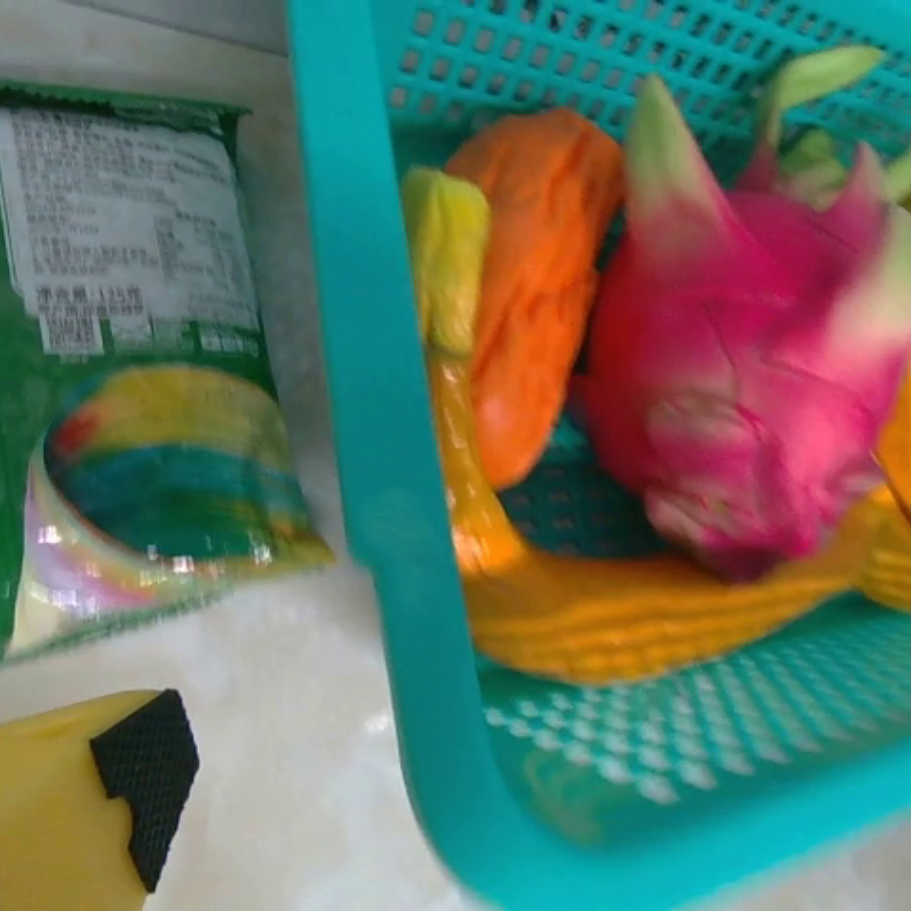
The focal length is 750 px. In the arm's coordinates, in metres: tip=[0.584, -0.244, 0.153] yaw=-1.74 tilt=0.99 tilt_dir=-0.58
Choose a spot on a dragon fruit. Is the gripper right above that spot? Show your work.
Dragon fruit: at (756, 380)
Spot straight below the gripper: (472, 742)
Gap right in the picture: about 0.083 m
Gap up in the picture: about 0.094 m
Picture right, in the arm's axes = (cos(yaw), sin(yaw)) = (cos(-1.74), sin(-1.74)) = (-0.168, -0.986)
Picture up, in the arm's axes = (-sin(yaw), cos(yaw)) = (0.986, -0.168)
Move = gap right * picture right + gap up * picture up = 0.083 * (-0.168, -0.986) + 0.094 * (0.986, -0.168) = (0.079, -0.098) m
New position = tip + move = (0.584, -0.244) + (0.079, -0.098) = (0.663, -0.342) m
Length of the move = sqrt(0.079^2 + (-0.098)^2) = 0.126 m
Lined up (within 0.02 m)? 0.126 >= 0.02, so no
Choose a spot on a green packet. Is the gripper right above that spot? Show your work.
Green packet: at (120, 342)
Spot straight below the gripper: (472, 742)
Gap right in the picture: about -0.063 m
Gap up in the picture: about 0.091 m
Picture right, in the arm's axes = (cos(yaw), sin(yaw)) = (cos(-1.74), sin(-1.74)) = (-0.168, -0.986)
Picture up, in the arm's axes = (-sin(yaw), cos(yaw)) = (0.986, -0.168)
Move = gap right * picture right + gap up * picture up = -0.063 * (-0.168, -0.986) + 0.091 * (0.986, -0.168) = (0.100, 0.047) m
New position = tip + move = (0.584, -0.244) + (0.100, 0.047) = (0.684, -0.197) m
Length of the move = sqrt(0.100^2 + 0.047^2) = 0.110 m
Lined up (within 0.02 m)? 0.110 >= 0.02, so no
